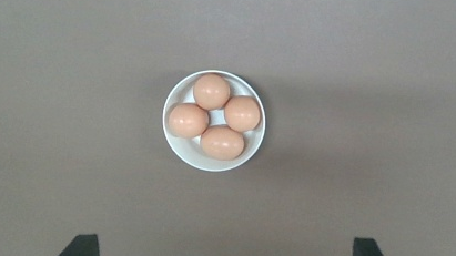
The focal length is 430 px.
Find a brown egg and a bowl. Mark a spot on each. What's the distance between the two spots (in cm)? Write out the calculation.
Brown egg: pixel (223, 144), depth ≈ 49.5 cm
Bowl: pixel (185, 147), depth ≈ 51.4 cm
Offset across the image ≈ 4.7 cm
Depth offset = 51.4 - 49.5 = 1.9 cm
Total distance = sqrt(offset across the image^2 + depth offset^2) = sqrt(4.7^2 + 1.9^2) = 5.1 cm
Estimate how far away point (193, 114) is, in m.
0.494
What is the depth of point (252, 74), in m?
0.528
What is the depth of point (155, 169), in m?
0.557
